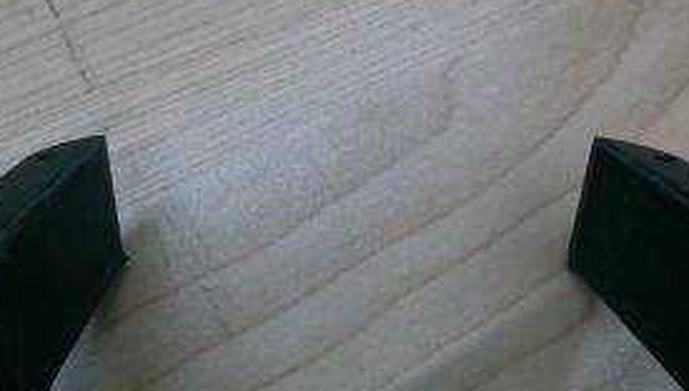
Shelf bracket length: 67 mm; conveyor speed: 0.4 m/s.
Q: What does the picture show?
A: Two dark gripper fingers are spread apart over a pale wooden surface with wavy grain lines and a few dark marks.
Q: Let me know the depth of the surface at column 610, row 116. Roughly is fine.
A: Approximately 5 inches
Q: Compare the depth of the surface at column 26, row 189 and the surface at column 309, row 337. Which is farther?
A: The surface at column 309, row 337
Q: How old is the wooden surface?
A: Can't tell from the photo.
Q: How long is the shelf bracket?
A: 67 mm
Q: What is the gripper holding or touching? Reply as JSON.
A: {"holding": null}
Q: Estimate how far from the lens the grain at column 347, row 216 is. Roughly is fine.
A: Approximately 4 inches
